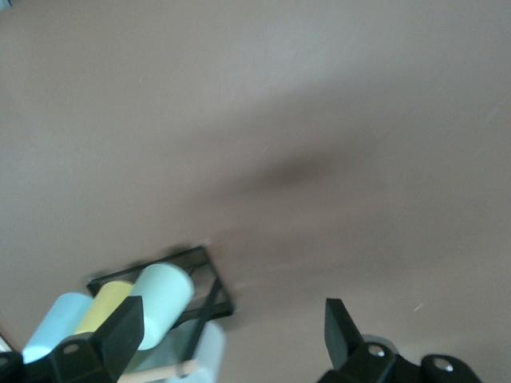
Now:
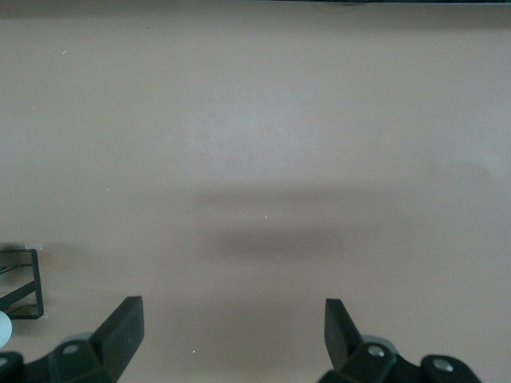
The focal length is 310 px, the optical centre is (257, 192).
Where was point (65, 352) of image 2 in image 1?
on the gripper
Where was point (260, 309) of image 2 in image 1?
[500, 237]
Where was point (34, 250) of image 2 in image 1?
[202, 247]
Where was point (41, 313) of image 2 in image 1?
[233, 308]
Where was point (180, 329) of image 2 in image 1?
[395, 285]
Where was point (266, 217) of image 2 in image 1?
[490, 113]
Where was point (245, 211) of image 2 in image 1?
[457, 114]
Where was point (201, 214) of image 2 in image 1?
[394, 139]
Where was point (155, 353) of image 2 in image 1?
[371, 318]
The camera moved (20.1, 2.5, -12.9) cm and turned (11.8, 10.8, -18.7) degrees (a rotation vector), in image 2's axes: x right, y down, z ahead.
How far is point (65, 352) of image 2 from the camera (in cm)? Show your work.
Same point in image 1: it moves with the camera, so can't triangulate
Estimated depth ≈ 10.3 cm
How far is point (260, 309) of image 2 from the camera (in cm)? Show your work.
Same point in image 1: (500, 237)
Lens distortion: small
Corrected for the turn = (500, 237) rotated by (-11.8, -10.8, 18.7) degrees = (396, 360)
Parallax in x = 396 - 260 = 136 px
Pixels from centre = 396 - 257 = 139 px
Depth = (focal length × move right - pixels from centre × move ahead) / parallax = (310 × 20.1 - 139 × (-12.9)) / 136 = (6231 - (-1793.1)) / 136 = 8024.1 / 136 = 59.0 cm
